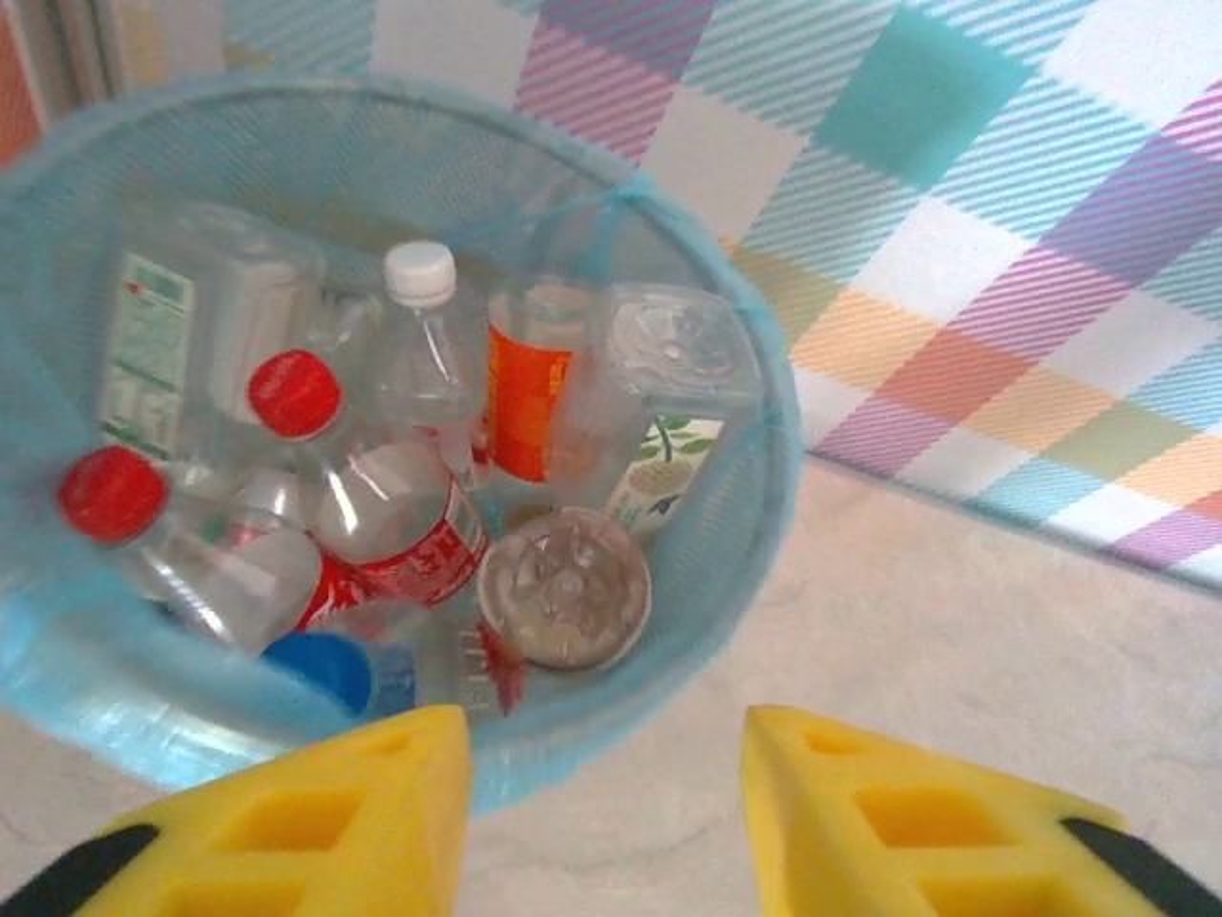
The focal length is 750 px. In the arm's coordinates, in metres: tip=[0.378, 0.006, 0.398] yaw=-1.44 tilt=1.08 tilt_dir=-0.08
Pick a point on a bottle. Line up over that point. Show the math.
Bottle: at (388, 507)
Spot straight below the gripper: (341, 907)
Offset right in the image ≈ -0.019 m (measured parallel to the ground, though from here the point appears right of the landing spot)
Offset up in the image ≈ 0.140 m
Image right, in the arm's axes = (cos(yaw), sin(yaw)) = (cos(-1.44), sin(-1.44)) = (0.130, -0.991)
Image up, in the arm's axes = (-sin(yaw), cos(yaw)) = (0.991, 0.130)
Move = offset right × image right + offset up × image up = -0.019 × (0.130, -0.991) + 0.140 × (0.991, 0.130) = (0.136, 0.037) m
Goal = tip + move = (0.378, 0.006) + (0.136, 0.037) = (0.514, 0.043) m
Length of the move = √(0.136² + 0.037²) = 0.141 m
Lined up before the move (within 0.02 m)? 0.141 ≥ 0.02, so no
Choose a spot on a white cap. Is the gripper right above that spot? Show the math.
White cap: at (417, 268)
Spot straight below the gripper: (341, 907)
Offset right in the image ≈ -0.027 m (measured parallel to the ground, though from here the point appears right of the landing spot)
Offset up in the image ≈ 0.243 m
Image right, in the arm's axes = (cos(yaw), sin(yaw)) = (cos(-1.44), sin(-1.44)) = (0.130, -0.991)
Image up, in the arm's axes = (-sin(yaw), cos(yaw)) = (0.991, 0.130)
Move = offset right × image right + offset up × image up = -0.027 × (0.130, -0.991) + 0.243 × (0.991, 0.130) = (0.237, 0.058) m
Goal = tip + move = (0.378, 0.006) + (0.237, 0.058) = (0.615, 0.064) m
Length of the move = √(0.237² + 0.058²) = 0.244 m
Lined up (within 0.02 m)? 0.244 ≥ 0.02, so no
